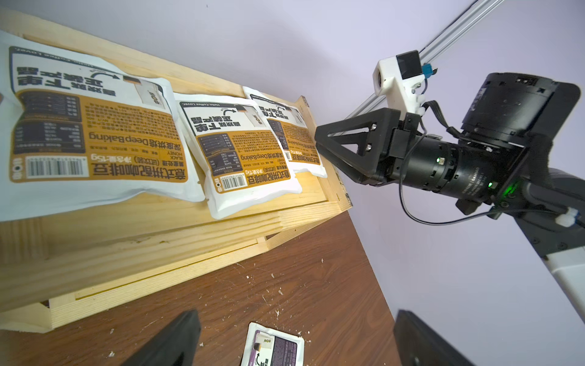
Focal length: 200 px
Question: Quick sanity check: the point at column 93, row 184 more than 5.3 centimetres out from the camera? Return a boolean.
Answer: True

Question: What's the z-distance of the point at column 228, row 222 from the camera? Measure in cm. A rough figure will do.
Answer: 17 centimetres

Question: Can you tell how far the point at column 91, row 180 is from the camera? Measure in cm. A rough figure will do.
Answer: 11 centimetres

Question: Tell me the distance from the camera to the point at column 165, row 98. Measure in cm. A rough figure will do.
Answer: 16 centimetres

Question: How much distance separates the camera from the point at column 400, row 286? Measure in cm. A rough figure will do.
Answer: 65 centimetres

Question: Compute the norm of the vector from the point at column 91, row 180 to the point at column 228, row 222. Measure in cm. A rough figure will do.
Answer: 9 centimetres

